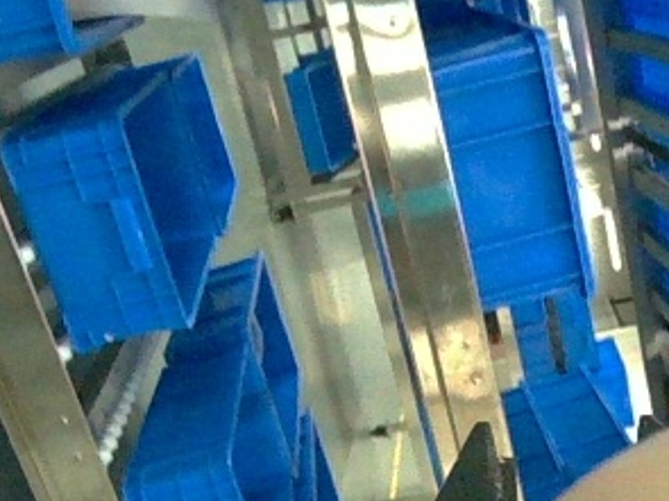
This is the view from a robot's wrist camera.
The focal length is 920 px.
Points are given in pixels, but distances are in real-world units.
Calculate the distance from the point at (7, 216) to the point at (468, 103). 63.1 cm
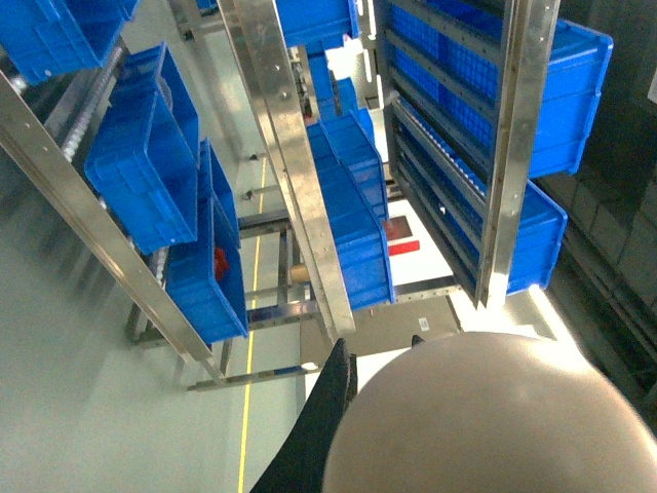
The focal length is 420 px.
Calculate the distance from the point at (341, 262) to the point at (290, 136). 45.8 cm
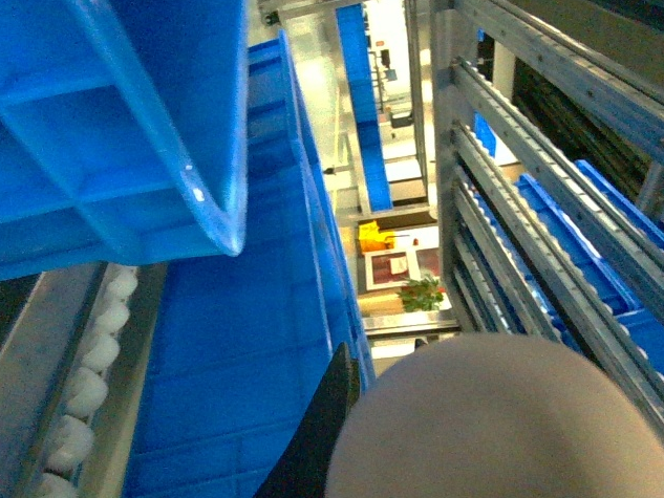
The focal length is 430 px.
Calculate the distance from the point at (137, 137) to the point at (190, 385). 29.7 cm
